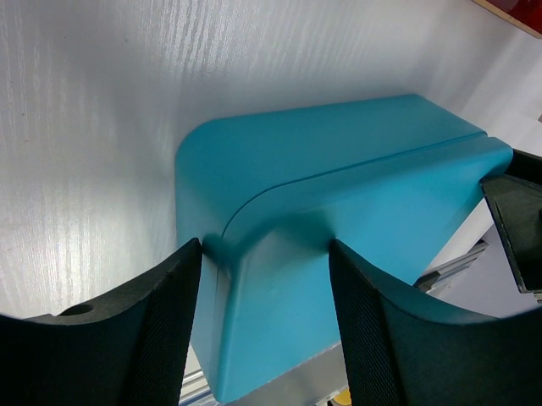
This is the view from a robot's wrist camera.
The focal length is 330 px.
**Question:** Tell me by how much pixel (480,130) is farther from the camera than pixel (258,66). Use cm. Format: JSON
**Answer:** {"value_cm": 4.6}

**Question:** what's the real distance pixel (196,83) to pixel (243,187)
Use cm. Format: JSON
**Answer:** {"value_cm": 4.9}

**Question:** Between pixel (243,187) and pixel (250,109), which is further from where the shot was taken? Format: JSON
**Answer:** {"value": "pixel (250,109)"}

